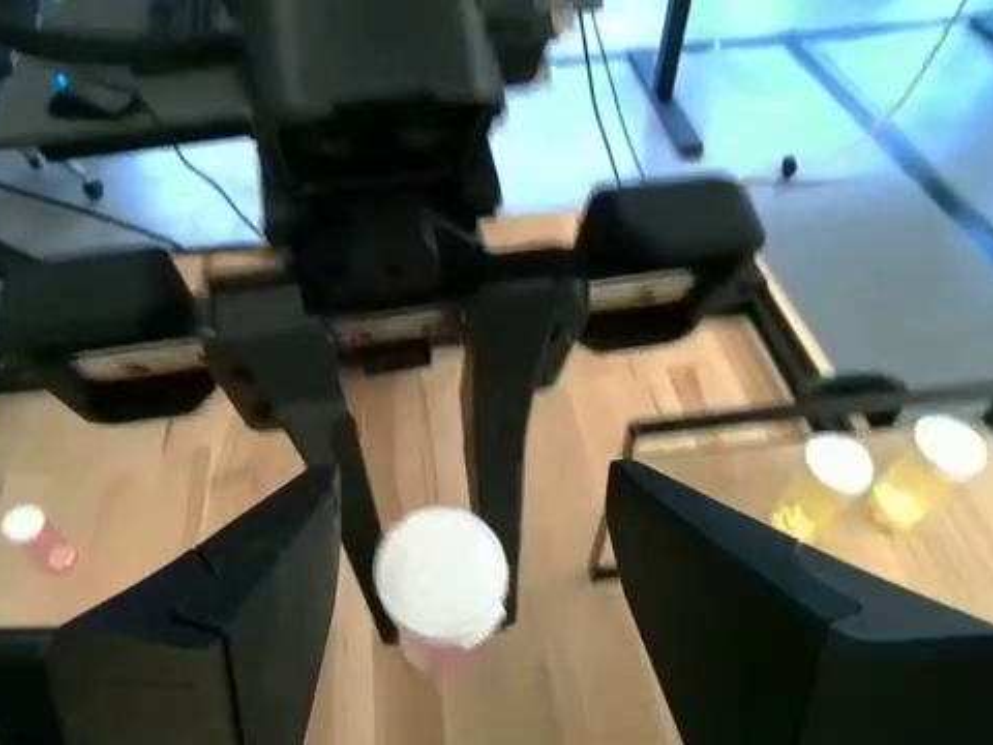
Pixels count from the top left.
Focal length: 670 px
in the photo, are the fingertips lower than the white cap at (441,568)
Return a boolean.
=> false
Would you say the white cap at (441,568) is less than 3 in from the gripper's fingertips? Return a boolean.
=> true
